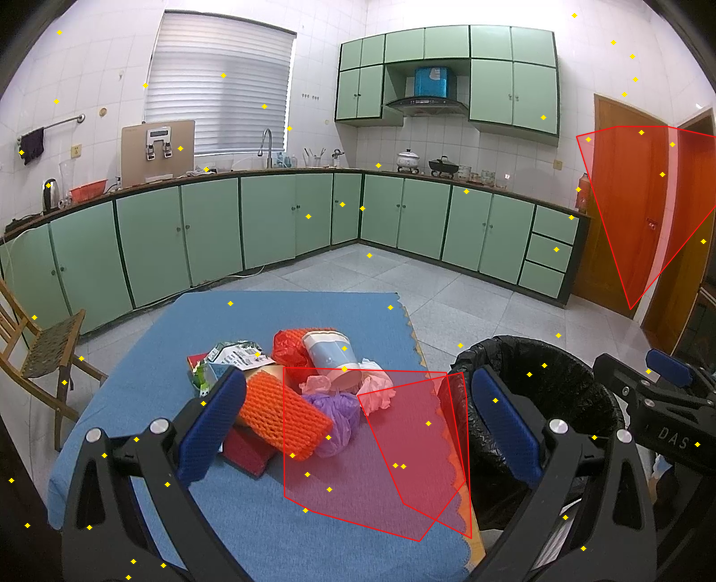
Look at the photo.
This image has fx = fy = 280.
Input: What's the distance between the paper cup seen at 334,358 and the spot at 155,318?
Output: Just about 1.57 m.
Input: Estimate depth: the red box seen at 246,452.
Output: 0.27 m or so.
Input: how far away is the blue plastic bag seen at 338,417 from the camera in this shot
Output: Estimated at 0.28 m.
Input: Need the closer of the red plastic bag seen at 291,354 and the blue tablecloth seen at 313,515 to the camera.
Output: The blue tablecloth is closest.
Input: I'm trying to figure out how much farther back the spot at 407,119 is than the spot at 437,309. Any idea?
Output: By about 0.92 m.
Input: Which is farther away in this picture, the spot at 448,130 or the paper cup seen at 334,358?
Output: I'd go with the spot at 448,130.
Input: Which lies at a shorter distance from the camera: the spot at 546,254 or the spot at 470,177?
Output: The spot at 546,254 is closest.
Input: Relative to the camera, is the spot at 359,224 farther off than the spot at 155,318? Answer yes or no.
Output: Yes.
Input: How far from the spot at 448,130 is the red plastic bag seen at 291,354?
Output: Roughly 2.89 m.
